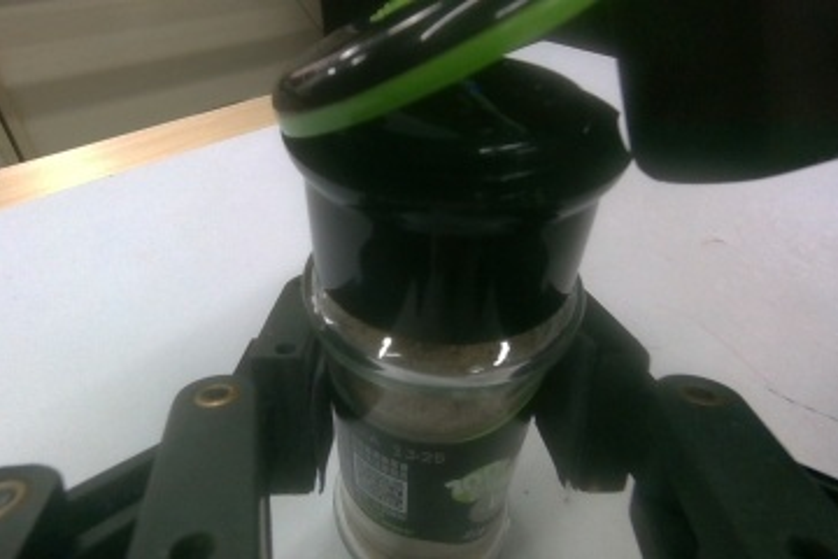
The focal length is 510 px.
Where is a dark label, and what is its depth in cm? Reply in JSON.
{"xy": [429, 487], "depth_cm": 7.4}
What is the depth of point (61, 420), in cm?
14.9
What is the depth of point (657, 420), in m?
0.063
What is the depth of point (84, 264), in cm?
20.7
